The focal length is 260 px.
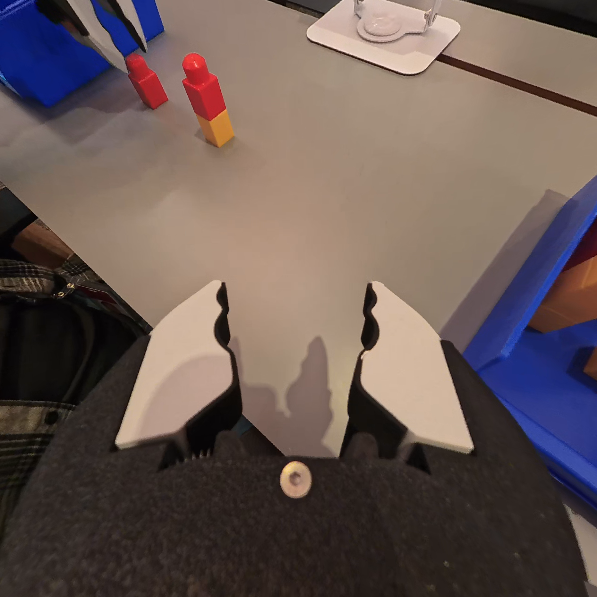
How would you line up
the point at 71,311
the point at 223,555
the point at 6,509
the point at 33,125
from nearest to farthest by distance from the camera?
the point at 223,555 < the point at 6,509 < the point at 71,311 < the point at 33,125

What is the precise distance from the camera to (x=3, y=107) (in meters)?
0.444

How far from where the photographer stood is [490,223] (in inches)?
12.02

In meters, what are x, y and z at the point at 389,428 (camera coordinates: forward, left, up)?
(0.065, -0.023, -0.033)

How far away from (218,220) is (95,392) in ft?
0.970

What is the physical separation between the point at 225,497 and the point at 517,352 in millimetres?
303

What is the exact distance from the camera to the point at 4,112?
17.30 inches

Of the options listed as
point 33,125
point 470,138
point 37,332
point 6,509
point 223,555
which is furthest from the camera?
point 33,125

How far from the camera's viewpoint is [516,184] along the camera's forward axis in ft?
1.058

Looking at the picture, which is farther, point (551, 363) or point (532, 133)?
point (532, 133)

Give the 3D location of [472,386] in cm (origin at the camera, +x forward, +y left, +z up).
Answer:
(7.3, -4.9, -2.5)

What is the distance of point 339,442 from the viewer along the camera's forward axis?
23.4 centimetres

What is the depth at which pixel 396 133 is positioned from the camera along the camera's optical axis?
0.366 m

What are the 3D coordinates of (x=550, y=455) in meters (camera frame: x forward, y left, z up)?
(0.178, -0.175, -0.109)

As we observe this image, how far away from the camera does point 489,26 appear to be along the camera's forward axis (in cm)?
44.1

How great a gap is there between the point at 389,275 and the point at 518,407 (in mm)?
168

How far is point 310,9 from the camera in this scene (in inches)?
19.65

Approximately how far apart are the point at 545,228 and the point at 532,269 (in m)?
0.116

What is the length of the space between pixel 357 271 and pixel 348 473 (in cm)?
25.9

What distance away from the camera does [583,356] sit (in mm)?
244

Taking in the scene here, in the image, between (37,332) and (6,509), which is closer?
(6,509)

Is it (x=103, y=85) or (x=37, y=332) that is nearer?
(x=37, y=332)

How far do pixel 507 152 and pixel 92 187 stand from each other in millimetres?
566
